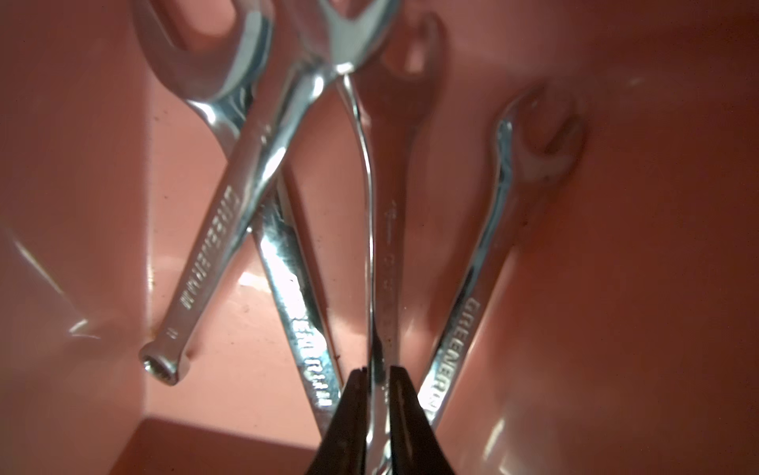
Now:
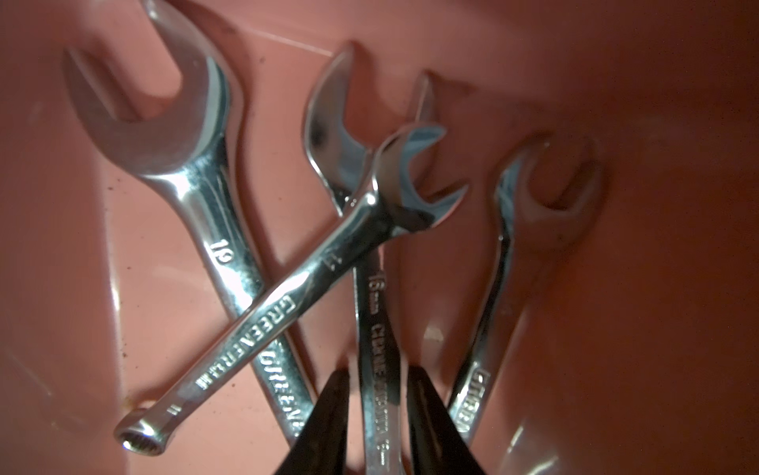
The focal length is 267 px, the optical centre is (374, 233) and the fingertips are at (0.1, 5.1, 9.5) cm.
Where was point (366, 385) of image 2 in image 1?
[375, 315]
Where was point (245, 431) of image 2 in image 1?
[259, 363]
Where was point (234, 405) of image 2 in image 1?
[251, 336]
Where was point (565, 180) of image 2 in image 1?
[552, 132]
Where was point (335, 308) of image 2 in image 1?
[349, 243]
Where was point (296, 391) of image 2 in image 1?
[310, 318]
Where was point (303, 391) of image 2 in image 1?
[315, 317]
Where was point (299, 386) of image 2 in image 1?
[312, 312]
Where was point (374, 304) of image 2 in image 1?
[386, 236]
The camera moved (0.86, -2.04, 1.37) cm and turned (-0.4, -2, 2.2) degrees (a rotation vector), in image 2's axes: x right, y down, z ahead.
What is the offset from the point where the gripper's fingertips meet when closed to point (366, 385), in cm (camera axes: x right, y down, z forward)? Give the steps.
Same point in image 1: (375, 315)
Lens distortion: small
Corrected for the turn = (375, 315) rotated by (0.4, 2, -2.2) degrees = (387, 313)
Disparity in y = 313 − 385 = -72 px
Pixels from centre = 313 − 233 = 80 px
Depth = (focal length × move down − pixels from centre × move ahead) / disparity = (267 × (-2.04) − 80 × 1.37) / (-72) = (-544.68 − 109.6) / (-72) = -654.28 / (-72) = 9.1 cm
Right of the camera ≈ -0.3 cm
Down from the camera ≈ 4.8 cm
From the fingertips = (right, down, depth) − fingertips = (-0.3, 4.8, 9.1) − (0.1, 5.1, 9.5) = (-0.4, -0.3, -0.4) cm
Is that point where the fingertips would close? yes
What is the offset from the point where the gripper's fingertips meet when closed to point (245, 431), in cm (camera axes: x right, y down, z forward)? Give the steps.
Same point in image 1: (259, 363)
Lens distortion: small
Corrected for the turn = (259, 363) rotated by (0.4, 2, -2.2) degrees = (275, 363)
Disparity in y = 363 − 431 = -68 px
Pixels from centre = 363 − 233 = 130 px
Depth = (focal length × move down − pixels from centre × move ahead) / disparity = (267 × (-2.04) − 130 × 1.37) / (-68) = (-544.68 − 178.1) / (-68) = -722.78 / (-68) = 10.6 cm
Right of the camera ≈ -5.2 cm
Down from the camera ≈ 7.4 cm
From the fingertips = (right, down, depth) − fingertips = (-5.2, 7.4, 10.6) − (0.1, 5.1, 9.5) = (-5.3, 2.3, 1.1) cm
Is that point where the fingertips would close? no
